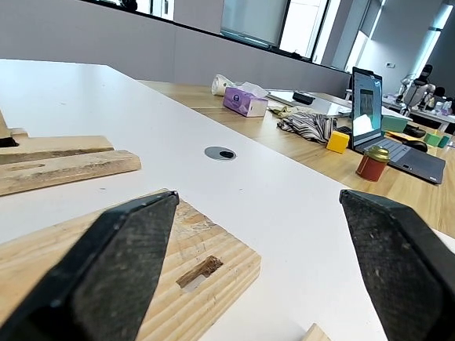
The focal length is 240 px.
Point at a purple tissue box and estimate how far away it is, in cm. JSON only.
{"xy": [238, 99], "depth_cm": 80.1}
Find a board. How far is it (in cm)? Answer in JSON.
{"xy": [205, 254], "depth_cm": 20.5}
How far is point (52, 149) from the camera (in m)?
0.32
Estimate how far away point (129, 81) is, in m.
0.78
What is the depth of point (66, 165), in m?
0.29
